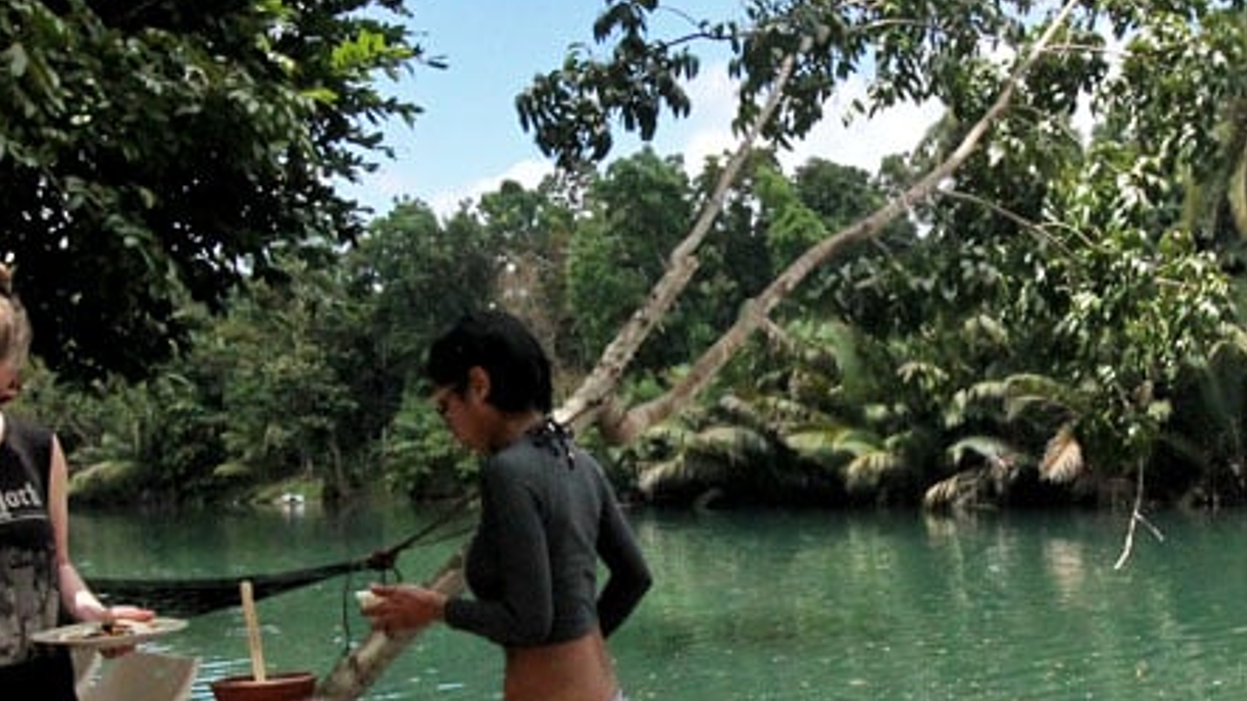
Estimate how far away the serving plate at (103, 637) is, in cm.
271.7
